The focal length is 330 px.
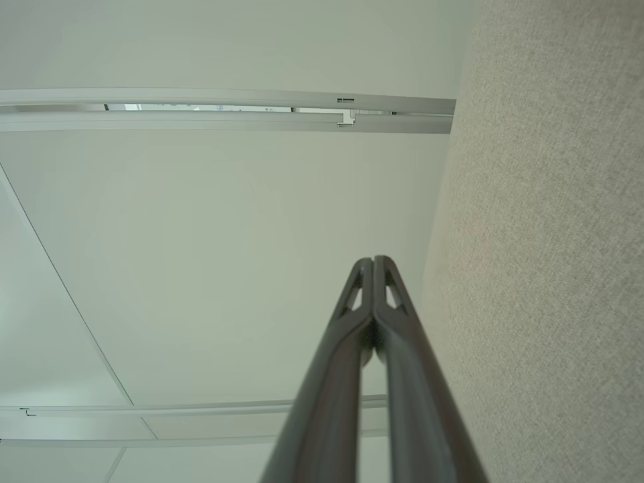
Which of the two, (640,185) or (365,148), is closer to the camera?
(640,185)

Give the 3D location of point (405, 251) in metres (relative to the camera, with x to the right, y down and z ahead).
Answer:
(0.205, 0.025, 0.788)

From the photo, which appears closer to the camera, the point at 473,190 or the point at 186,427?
the point at 473,190

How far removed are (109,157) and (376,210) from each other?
55.7 centimetres

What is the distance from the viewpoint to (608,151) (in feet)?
0.446

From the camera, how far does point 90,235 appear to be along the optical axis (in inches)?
31.38

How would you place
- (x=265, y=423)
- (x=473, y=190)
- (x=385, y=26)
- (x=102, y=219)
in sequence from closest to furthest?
(x=473, y=190), (x=385, y=26), (x=102, y=219), (x=265, y=423)

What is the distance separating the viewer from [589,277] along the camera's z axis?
0.486 ft

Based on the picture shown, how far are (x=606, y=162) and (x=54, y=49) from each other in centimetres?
83.1

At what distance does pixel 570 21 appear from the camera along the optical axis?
159 mm

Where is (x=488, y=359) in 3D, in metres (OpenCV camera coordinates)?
(0.135, 0.097, 0.252)

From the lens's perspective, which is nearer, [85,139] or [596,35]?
[596,35]

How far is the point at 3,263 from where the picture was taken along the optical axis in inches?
33.38

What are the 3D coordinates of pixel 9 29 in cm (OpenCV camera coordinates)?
(-54.5, -37.0, 60.1)

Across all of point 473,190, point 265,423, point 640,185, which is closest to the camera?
point 640,185

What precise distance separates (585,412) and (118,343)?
3.560 ft

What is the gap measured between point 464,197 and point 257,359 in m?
0.841

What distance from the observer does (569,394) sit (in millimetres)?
164

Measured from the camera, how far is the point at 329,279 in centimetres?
83.3

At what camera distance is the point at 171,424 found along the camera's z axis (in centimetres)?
114.6

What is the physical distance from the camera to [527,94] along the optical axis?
20.0 cm

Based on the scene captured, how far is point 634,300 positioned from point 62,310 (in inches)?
44.68

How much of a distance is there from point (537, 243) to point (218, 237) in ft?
2.296
